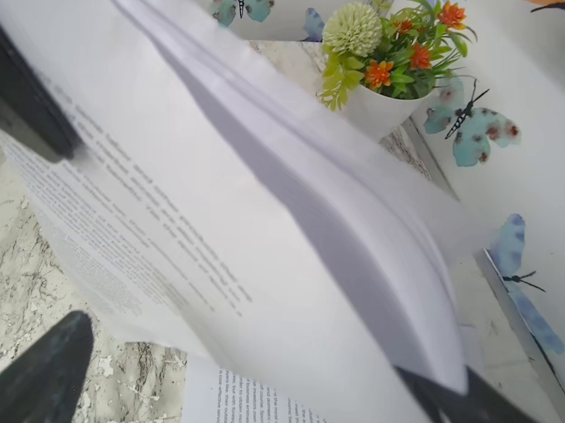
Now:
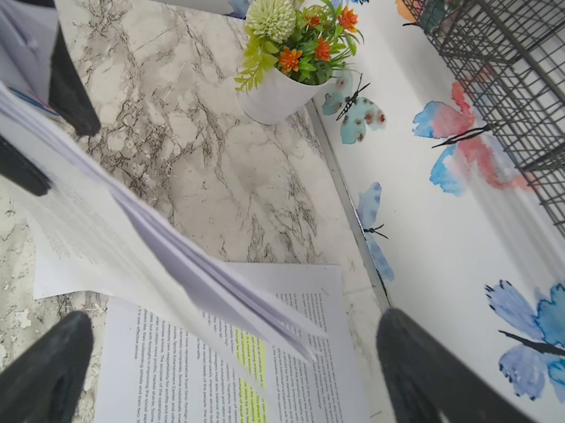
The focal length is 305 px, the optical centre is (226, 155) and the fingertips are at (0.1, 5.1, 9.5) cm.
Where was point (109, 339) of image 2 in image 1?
[189, 400]
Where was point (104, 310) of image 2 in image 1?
[184, 363]
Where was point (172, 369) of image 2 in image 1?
out of view
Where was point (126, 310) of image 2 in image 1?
[207, 368]
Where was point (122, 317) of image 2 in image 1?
[203, 375]
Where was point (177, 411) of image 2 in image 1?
out of view
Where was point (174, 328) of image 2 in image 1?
[260, 393]
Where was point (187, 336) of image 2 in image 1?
[276, 405]
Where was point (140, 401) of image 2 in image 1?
out of view
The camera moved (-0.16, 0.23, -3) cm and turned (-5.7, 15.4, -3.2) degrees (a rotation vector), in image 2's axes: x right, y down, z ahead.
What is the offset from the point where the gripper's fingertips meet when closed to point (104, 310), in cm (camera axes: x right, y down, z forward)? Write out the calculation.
Same point in image 1: (184, 363)
Lens distortion: small
Without the rotation = (184, 363) rotated by (5.7, -15.4, 3.2) degrees = (89, 330)
Shift in y = 330 - 310 = 20 px
Pixels from centre = 330 - 155 = 175 px
Depth = (focal length · move down - pixels from centre · move ahead) / shift = (305 · 0.23 - 175 · (-3)) / 20 = (70.15 - (-525)) / 20 = 595.15 / 20 = 29.8 cm
Right of the camera ≈ -12.0 cm
Down from the camera ≈ 14.1 cm
Offset = (right, down, depth) - fingertips = (-12.0, 14.1, 29.8) - (0.1, 5.1, 9.5) = (-12.1, 9.0, 20.3) cm
If I closed now, would that point be between the fingertips? no
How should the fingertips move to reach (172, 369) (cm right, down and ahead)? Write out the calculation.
Same point in image 1: out of view, so can't triangulate
Depth ≈ 30.4 cm
Right of the camera ≈ -5.5 cm
Down from the camera ≈ 19.9 cm
Offset = (right, down, depth) - fingertips = (-5.5, 19.9, 30.4) - (0.1, 5.1, 9.5) = (-5.6, 14.8, 20.9) cm
If I closed now, would that point be between the fingertips? no
